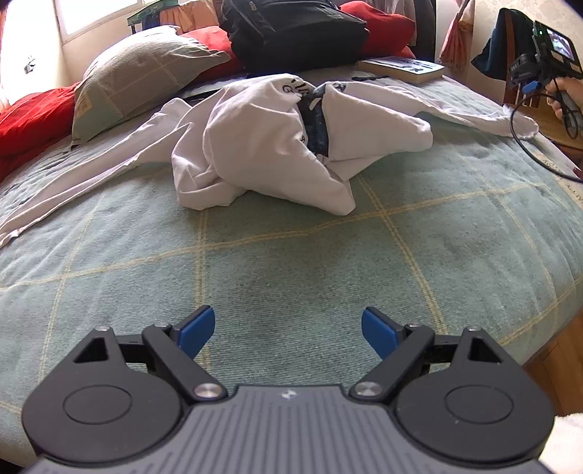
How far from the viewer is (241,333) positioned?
0.16 metres

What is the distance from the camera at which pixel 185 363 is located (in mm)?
69

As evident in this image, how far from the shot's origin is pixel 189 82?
0.57 metres

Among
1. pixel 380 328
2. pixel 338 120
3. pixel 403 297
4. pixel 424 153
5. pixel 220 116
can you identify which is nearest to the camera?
pixel 380 328

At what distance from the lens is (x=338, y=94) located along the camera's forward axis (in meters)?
0.23

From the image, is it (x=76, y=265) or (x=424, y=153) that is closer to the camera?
(x=76, y=265)

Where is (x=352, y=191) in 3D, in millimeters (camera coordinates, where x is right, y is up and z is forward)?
(57, 43, 250)

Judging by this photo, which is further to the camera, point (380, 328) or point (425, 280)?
point (425, 280)

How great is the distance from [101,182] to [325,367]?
0.36 meters

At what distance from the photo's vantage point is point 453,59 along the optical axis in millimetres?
1466

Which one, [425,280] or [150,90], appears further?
[150,90]

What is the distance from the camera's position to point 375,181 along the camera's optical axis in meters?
0.26

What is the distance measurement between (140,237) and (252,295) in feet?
0.44

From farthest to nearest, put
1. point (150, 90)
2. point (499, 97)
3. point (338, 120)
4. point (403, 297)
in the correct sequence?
point (499, 97)
point (150, 90)
point (338, 120)
point (403, 297)

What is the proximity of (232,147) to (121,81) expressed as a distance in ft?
1.88

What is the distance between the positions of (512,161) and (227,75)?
2.199ft

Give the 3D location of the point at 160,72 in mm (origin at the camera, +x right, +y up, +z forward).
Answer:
(-315, 402, 519)

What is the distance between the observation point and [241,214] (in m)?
0.24

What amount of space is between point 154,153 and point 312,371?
31.2 centimetres

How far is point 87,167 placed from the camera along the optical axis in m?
0.33

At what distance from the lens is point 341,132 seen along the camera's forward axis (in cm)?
24.1

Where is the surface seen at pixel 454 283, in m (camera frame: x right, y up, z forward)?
(0.122, -0.034, 0.176)
